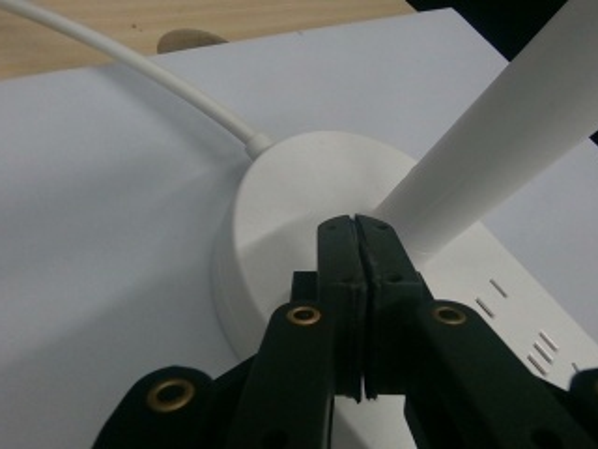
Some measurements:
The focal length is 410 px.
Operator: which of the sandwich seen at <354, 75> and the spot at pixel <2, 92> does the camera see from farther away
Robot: Sandwich not visible
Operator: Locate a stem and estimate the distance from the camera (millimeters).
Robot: <535, 120>, 78 millimetres
